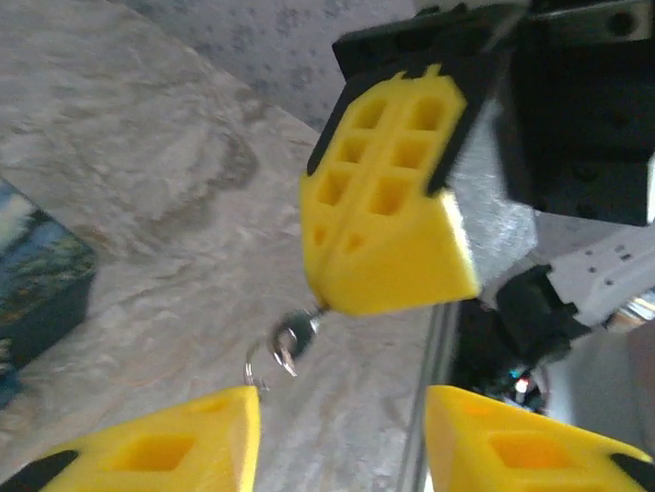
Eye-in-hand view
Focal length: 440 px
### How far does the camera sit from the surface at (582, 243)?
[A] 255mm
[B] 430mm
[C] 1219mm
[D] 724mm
D

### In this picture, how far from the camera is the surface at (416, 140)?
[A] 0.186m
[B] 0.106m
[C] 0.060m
B

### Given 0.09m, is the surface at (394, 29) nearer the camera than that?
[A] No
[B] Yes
A

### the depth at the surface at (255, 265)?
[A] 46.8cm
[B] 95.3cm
A

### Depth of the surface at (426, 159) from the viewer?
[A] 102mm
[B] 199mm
A

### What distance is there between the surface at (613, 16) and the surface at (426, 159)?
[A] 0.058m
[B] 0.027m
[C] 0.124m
A

